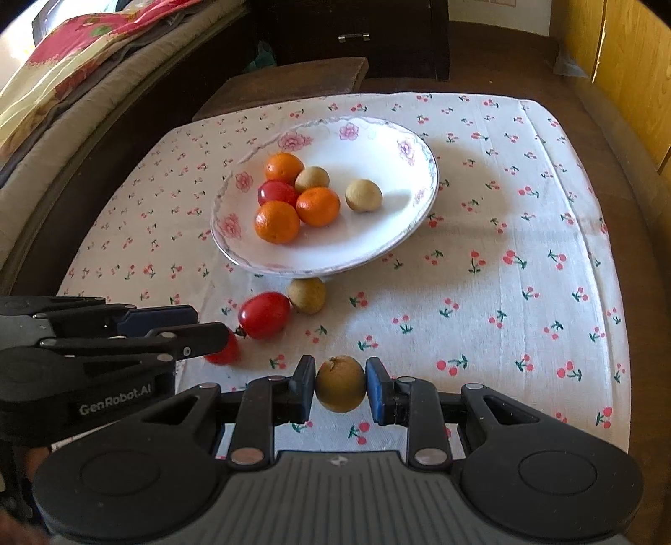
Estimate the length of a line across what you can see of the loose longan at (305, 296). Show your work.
Actual span ≈ 2.5 cm
Opposite edges: (289, 298), (326, 295)
Span in the image = sqrt((326 - 289)^2 + (298 - 295)^2) = 37 px
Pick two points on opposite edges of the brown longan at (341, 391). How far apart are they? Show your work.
Actual span ≈ 2.5 cm
Opposite edges: (341, 355), (341, 413)
Span in the image = 413 - 355 = 58 px
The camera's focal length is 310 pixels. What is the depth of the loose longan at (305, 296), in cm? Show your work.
Distance = focal length * actual span / span in the image = 310 * 2.5 / 37 = 20.9 cm
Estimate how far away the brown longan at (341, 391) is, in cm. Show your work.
Distance = focal length * actual span / span in the image = 310 * 2.5 / 58 = 13.4 cm
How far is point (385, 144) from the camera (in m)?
0.264
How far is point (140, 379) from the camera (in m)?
0.100
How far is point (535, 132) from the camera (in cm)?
26.0
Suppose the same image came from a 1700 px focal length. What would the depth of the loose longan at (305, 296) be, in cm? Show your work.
Distance = focal length * actual span / span in the image = 1700 * 2.5 / 37 = 114.9 cm
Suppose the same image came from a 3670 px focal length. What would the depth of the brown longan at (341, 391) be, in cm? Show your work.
Distance = focal length * actual span / span in the image = 3670 * 2.5 / 58 = 158.2 cm
